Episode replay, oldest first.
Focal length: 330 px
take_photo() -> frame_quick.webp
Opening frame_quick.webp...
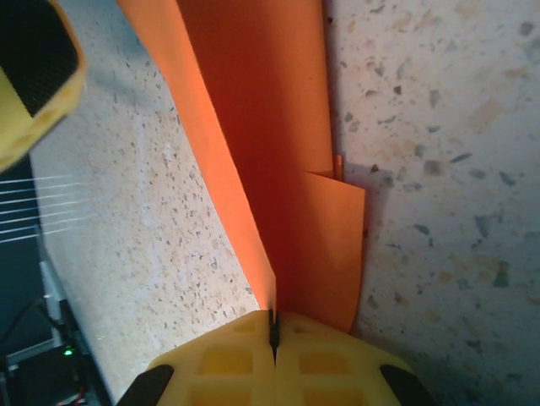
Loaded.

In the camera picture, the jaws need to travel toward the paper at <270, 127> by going up.
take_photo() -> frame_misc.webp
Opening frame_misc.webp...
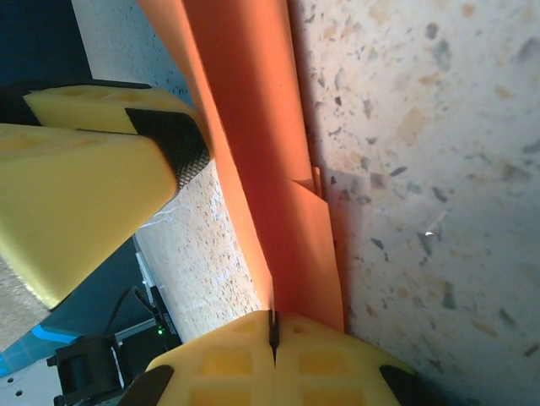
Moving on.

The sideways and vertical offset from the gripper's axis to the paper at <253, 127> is 0.01 m to the left and 0.06 m up.
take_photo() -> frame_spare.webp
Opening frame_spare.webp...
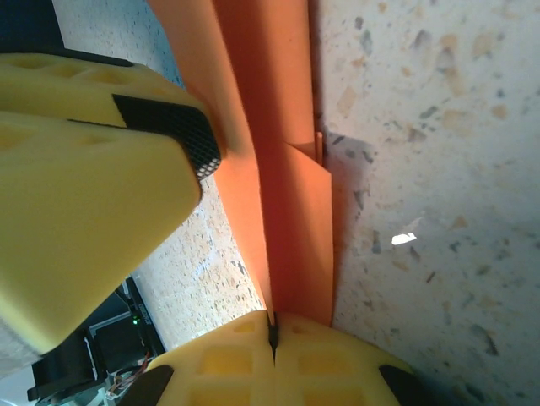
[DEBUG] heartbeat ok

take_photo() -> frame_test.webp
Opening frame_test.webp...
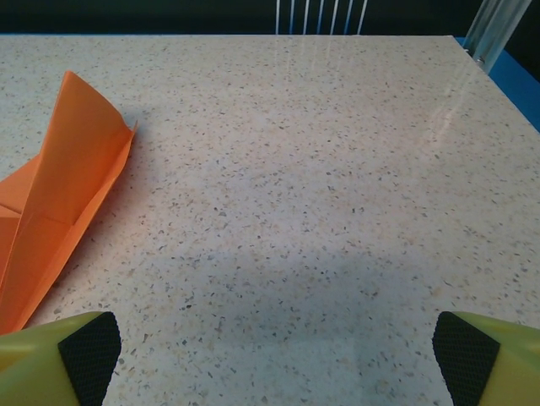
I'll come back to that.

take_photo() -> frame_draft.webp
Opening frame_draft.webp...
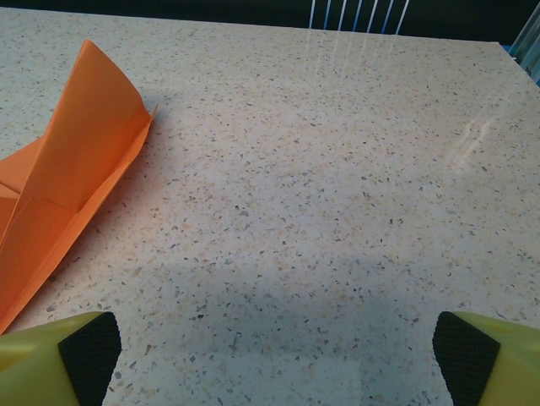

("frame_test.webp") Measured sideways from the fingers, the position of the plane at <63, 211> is 0.13 m to the left.
